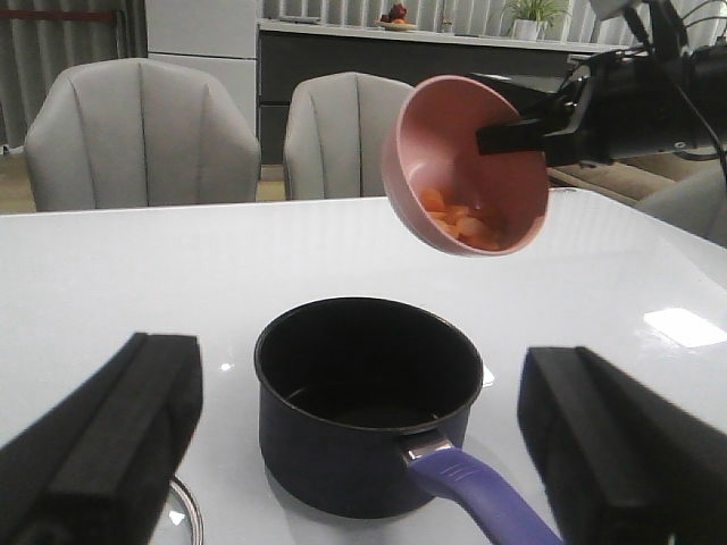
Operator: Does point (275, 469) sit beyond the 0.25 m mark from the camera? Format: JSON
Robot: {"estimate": true}
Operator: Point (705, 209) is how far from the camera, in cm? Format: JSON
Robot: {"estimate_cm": 109.4}
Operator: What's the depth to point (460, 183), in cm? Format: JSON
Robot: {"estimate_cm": 43.3}
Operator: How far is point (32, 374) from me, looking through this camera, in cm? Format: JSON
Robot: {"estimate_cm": 49.5}
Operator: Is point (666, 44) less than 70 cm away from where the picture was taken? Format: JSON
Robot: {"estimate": true}
